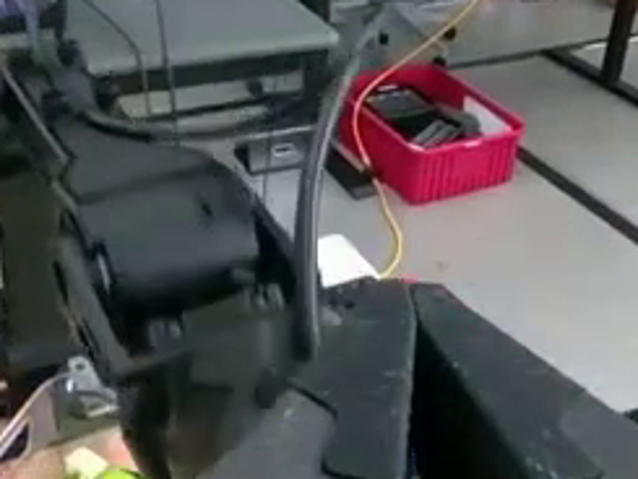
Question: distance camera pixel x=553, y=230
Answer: 2.503 m

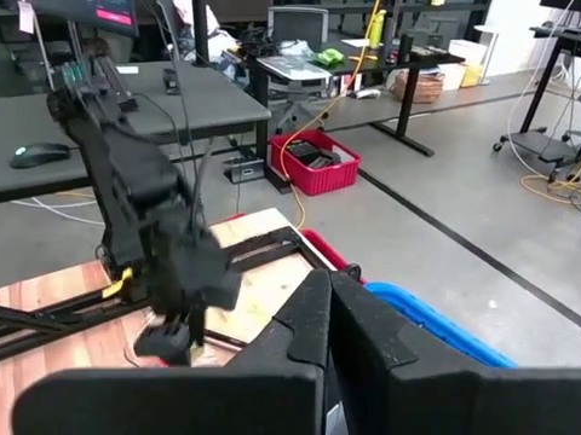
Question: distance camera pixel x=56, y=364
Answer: 0.655 m

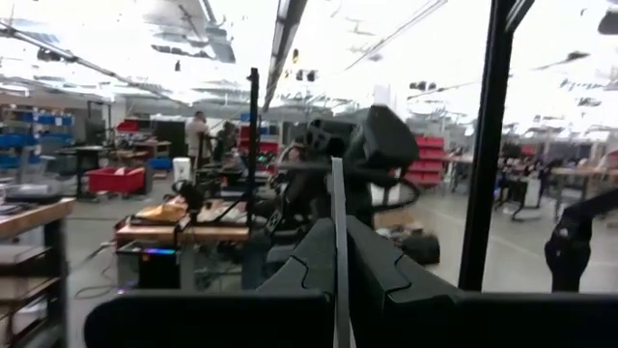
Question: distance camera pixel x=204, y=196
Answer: 2.038 m

